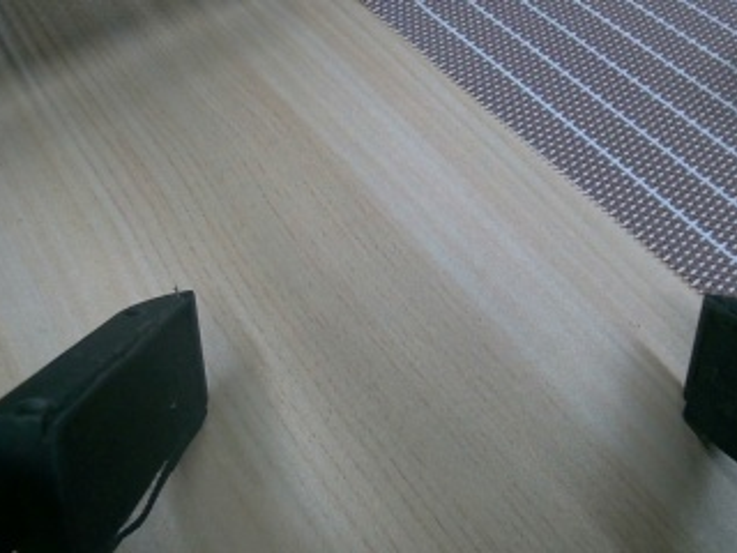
The z-distance from the camera to pixel x=183, y=38 is 14.5 cm.
Pixel x=56, y=342 appears at a camera distance of 9.7 cm.
The distance of pixel x=595, y=408 from pixel x=56, y=381 is about 8.5 cm.
From the viewpoint of this photo, pixel x=595, y=408 is 9.1 cm away.
In the depth comparison of pixel x=56, y=381 and pixel x=164, y=485, the closer one is pixel x=56, y=381.
